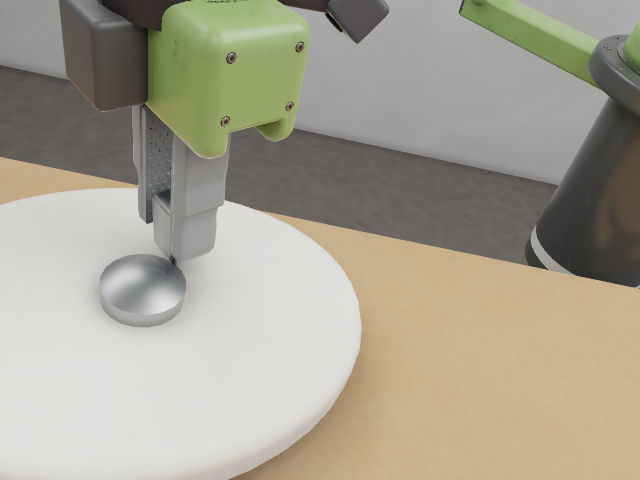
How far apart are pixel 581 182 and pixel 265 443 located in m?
0.380

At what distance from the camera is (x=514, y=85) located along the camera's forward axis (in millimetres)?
1961

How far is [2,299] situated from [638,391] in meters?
0.389

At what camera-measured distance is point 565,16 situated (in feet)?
5.922

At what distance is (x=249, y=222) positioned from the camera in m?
0.379

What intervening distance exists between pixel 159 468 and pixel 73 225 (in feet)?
0.514

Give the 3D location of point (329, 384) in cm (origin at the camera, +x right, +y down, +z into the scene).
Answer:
(0.5, 7.5, 30.2)

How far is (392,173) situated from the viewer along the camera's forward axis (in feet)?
6.681

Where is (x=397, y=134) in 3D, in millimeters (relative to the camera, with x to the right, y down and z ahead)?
(282, -384, 2117)

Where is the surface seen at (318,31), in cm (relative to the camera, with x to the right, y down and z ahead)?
(-0.5, -68.2, 190.1)

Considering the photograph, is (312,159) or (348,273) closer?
(348,273)

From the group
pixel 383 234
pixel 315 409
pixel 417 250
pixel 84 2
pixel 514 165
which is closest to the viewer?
pixel 84 2

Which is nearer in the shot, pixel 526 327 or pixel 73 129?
pixel 526 327

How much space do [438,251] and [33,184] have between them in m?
0.310

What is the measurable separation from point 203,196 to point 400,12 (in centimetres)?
174.3

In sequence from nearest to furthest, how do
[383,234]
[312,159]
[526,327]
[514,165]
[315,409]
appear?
[315,409]
[526,327]
[383,234]
[312,159]
[514,165]

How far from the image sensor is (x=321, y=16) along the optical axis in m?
1.870

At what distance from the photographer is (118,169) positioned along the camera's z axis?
1.758 m

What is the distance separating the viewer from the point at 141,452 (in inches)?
9.73

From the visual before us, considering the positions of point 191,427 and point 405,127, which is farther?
point 405,127

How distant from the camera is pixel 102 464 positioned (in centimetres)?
24.0

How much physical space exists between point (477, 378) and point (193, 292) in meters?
0.186

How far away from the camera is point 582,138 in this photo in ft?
6.772
